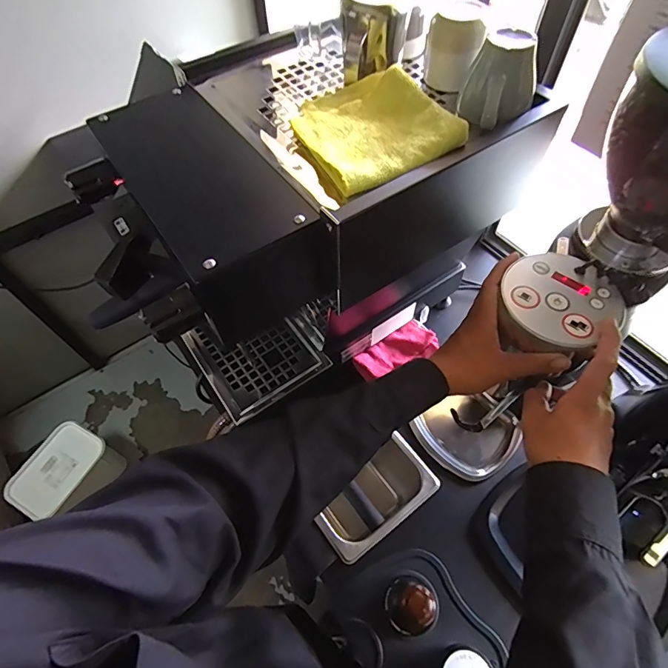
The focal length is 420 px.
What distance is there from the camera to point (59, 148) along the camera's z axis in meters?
1.128

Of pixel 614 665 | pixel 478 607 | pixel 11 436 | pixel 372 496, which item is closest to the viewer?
pixel 614 665

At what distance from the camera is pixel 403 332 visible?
2.391 ft

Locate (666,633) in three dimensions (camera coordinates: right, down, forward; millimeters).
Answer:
(396, 357, 507)

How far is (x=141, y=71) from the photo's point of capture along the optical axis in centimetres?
93.9

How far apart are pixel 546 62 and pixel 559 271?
32.7cm

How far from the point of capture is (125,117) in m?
0.500

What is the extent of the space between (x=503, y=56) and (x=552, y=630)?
19.81 inches

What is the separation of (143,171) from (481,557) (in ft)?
2.143

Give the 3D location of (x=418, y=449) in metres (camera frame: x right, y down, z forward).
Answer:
(0.128, 0.173, 0.639)

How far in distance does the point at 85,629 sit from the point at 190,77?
1.863ft

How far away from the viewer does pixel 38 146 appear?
1.167 metres

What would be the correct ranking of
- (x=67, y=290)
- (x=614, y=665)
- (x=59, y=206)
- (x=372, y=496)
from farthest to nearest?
(x=67, y=290) → (x=59, y=206) → (x=372, y=496) → (x=614, y=665)

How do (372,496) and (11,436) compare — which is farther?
(11,436)

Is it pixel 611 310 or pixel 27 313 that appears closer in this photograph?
pixel 611 310

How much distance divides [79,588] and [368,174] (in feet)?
1.258

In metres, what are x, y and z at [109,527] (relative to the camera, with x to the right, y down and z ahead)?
(-0.147, 0.127, 0.279)

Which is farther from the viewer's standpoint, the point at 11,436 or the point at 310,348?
the point at 11,436

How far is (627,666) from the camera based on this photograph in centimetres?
28.4

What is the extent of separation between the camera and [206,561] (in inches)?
12.51

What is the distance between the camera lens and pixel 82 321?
1509 millimetres

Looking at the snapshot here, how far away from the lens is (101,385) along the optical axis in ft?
5.682

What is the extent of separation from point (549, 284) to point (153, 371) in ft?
5.384
